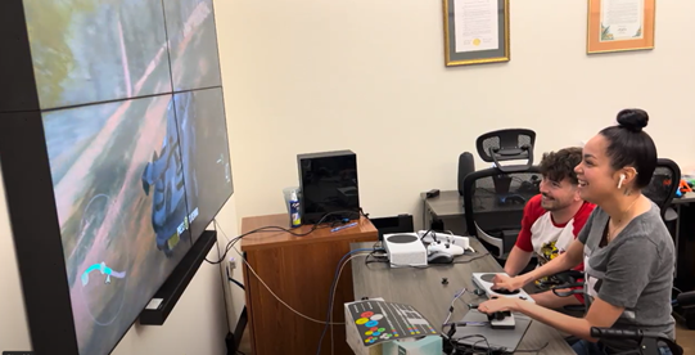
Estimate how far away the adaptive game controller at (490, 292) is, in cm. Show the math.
Edges: (472, 274), (534, 301)
Actual span ≈ 23.3 cm
Apparent span = √((534 - 472)² + (301 - 274)²) = 68 px
Focal length ≈ 510 px
Depth = focal length · actual span / apparent span = 510 · 23.3 / 68 = 174.8 cm
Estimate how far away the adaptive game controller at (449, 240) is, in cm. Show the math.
Edges: (418, 234), (469, 243)
Actual span ≈ 22.3 cm
Apparent span = √((469 - 418)² + (243 - 234)²) = 52 px
Depth = focal length · actual span / apparent span = 510 · 22.3 / 52 = 218.7 cm
